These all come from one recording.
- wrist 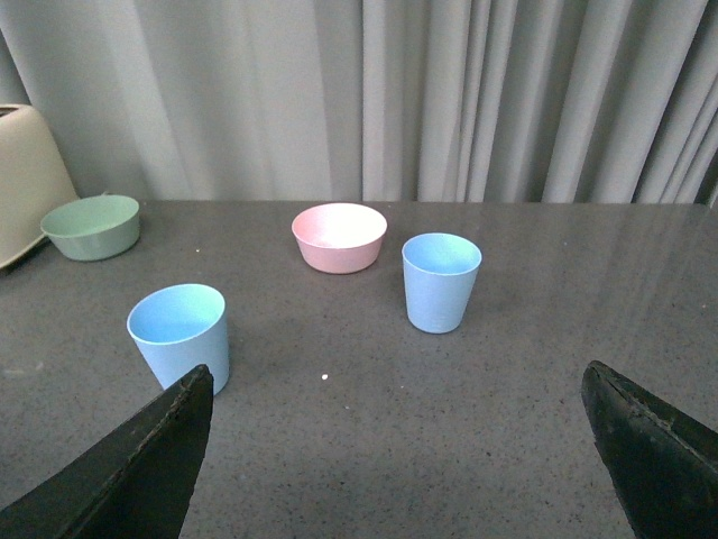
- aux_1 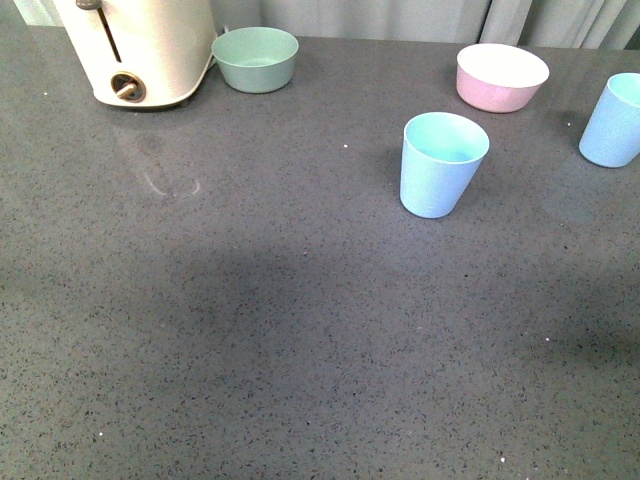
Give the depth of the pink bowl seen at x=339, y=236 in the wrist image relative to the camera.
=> about 24.6 inches
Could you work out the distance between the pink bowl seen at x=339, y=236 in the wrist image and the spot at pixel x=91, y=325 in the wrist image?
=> about 12.5 inches
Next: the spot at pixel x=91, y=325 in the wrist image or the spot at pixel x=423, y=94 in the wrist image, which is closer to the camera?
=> the spot at pixel x=91, y=325 in the wrist image
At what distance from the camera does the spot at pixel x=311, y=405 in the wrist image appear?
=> about 15.2 inches
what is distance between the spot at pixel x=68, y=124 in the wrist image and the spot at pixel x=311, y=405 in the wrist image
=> about 23.8 inches
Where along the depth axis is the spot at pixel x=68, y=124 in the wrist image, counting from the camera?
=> about 26.7 inches
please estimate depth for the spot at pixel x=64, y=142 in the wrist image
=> about 26.8 inches
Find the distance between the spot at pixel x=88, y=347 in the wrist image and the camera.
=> about 17.6 inches
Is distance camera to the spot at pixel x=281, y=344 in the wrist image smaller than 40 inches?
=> yes
